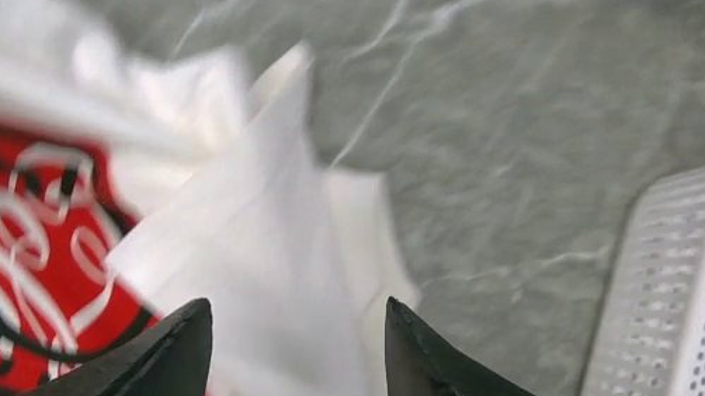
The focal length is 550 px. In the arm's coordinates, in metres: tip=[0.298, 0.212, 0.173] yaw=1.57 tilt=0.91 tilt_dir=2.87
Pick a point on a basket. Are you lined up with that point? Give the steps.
Basket: at (674, 340)
Where the gripper would land if lowered straight down: (235, 286)
Offset right in the image ~ 0.251 m
Offset up in the image ~ -0.038 m
Image right, in the arm's axes = (cos(yaw), sin(yaw)) = (cos(1.57), sin(1.57)) = (0.001, 1.000)
Image up, in the arm's axes = (-sin(yaw), cos(yaw)) = (-1.000, 0.001)
Move = offset right * image right + offset up * image up = 0.251 * (0.001, 1.000) + (-0.038) * (-1.000, 0.001) = (0.038, 0.251) m
New position = tip + move = (0.298, 0.212) + (0.038, 0.251) = (0.336, 0.463) m
Distance to move = sqrt(0.038**2 + 0.251**2) = 0.254 m
Lined up (within 0.02 m)? 0.254 >= 0.02, so no
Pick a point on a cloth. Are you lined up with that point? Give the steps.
Cloth: at (281, 240)
Where the gripper would land if lowered straight down: (235, 286)
Offset right in the image ~ 0.021 m
Offset up in the image ~ 0.020 m
Image right, in the arm's axes = (cos(yaw), sin(yaw)) = (cos(1.57), sin(1.57)) = (0.001, 1.000)
Image up, in the arm's axes = (-sin(yaw), cos(yaw)) = (-1.000, 0.001)
Move = offset right * image right + offset up * image up = 0.021 * (0.001, 1.000) + 0.020 * (-1.000, 0.001) = (-0.020, 0.021) m
New position = tip + move = (0.298, 0.212) + (-0.020, 0.021) = (0.278, 0.233) m
Distance to move = sqrt((-0.020)**2 + 0.021**2) = 0.029 m
Lined up (within 0.02 m)? 0.029 >= 0.02, so no
